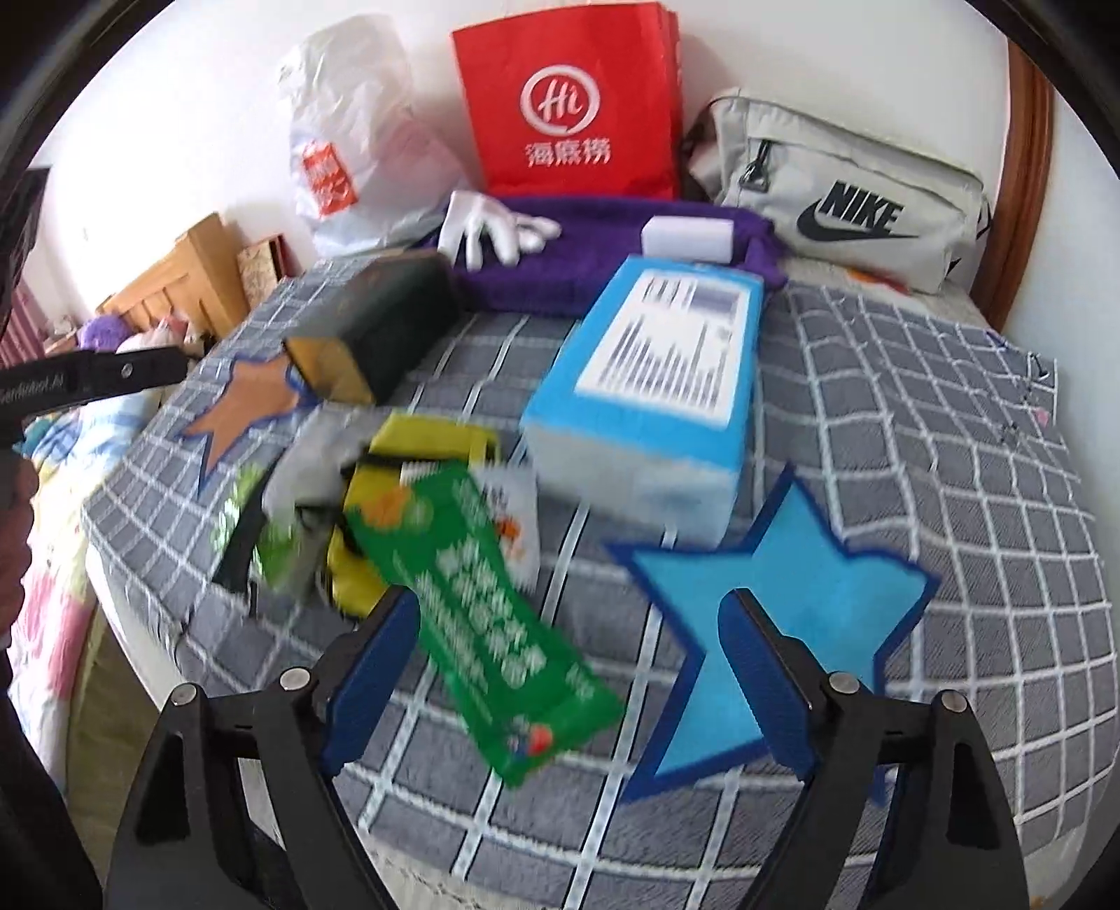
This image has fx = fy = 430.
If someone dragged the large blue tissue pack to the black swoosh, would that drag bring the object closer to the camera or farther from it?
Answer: Farther.
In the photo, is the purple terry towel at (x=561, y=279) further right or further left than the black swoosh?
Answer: Left.
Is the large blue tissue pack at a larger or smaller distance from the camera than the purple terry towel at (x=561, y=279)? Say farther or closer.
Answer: Closer.
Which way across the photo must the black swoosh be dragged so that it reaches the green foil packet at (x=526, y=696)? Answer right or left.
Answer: Left.
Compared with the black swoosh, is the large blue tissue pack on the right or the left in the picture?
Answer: Left.
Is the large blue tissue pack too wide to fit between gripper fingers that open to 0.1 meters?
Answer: No.
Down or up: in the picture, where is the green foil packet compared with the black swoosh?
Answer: Down.
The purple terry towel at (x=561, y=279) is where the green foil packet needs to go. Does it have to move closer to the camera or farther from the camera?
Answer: Farther.
